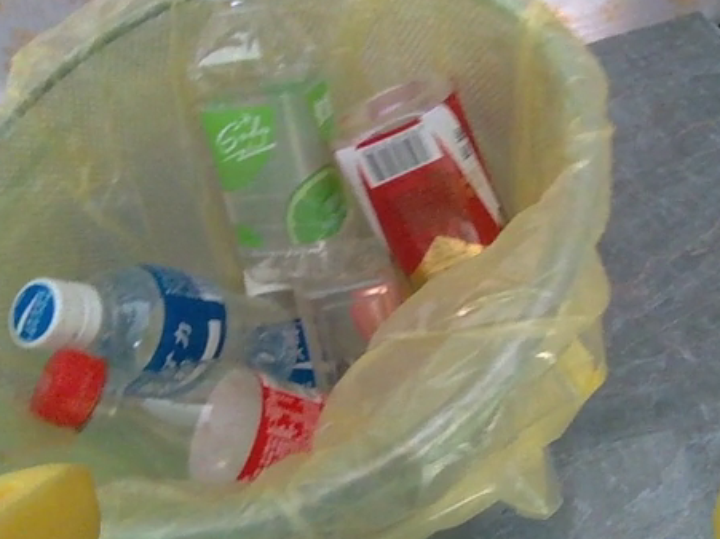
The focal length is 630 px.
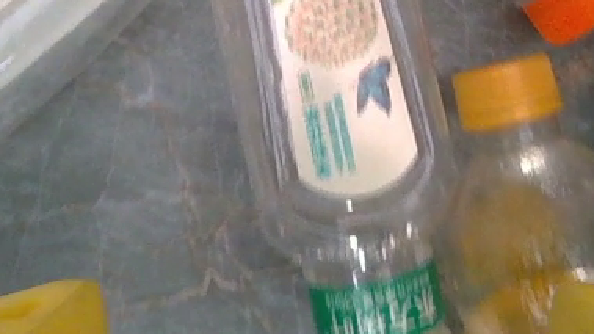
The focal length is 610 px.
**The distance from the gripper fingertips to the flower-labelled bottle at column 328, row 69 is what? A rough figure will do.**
The gap is 75 millimeters.

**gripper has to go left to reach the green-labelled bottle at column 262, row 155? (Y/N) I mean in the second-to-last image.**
Y

